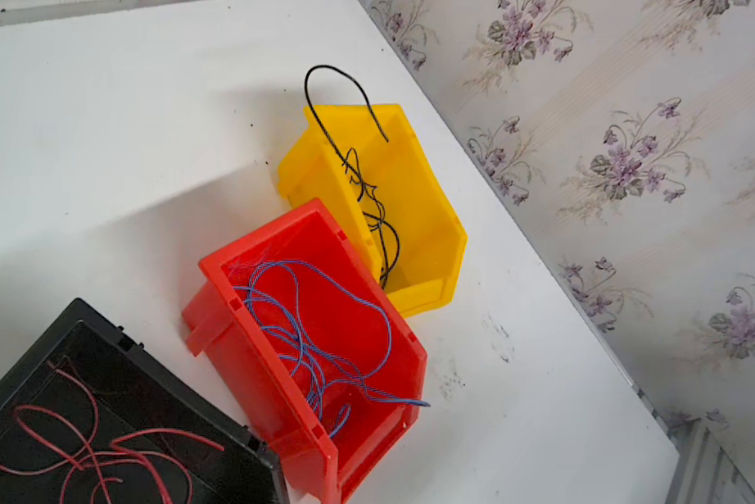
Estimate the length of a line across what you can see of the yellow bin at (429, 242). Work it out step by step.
Physical size: about 19.2 cm
Opposite edges: (303, 115), (460, 268)
Size in pixels = sqrt((460 - 303)^2 + (268 - 115)^2) = 219 px
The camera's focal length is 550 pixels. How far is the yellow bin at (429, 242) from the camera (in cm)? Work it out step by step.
Depth = focal length * physical size / size in pixels = 550 * 19.2 / 219 = 48.2 cm
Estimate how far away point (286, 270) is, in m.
0.452
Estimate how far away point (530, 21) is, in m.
0.700
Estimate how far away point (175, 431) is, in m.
0.329
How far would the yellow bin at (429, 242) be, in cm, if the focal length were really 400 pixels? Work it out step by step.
Depth = focal length * physical size / size in pixels = 400 * 19.2 / 219 = 35.1 cm
